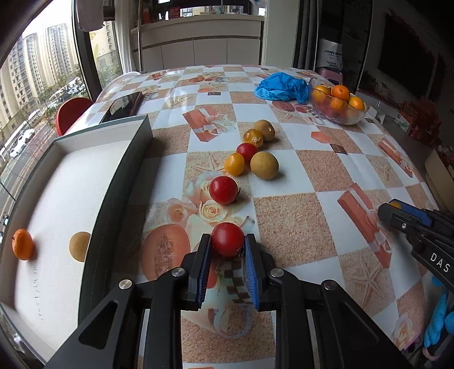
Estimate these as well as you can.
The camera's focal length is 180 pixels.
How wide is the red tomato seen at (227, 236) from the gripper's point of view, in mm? Approximately 23 millimetres.
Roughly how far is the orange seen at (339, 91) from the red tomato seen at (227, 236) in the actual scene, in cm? Approximately 33.6 centimetres.
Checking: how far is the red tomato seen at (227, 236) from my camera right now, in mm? The red tomato seen at (227, 236) sits about 114 millimetres away.
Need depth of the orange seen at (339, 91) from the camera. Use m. It's roughly 0.244 metres from the lens.
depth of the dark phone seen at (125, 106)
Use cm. About 28.1 centimetres.
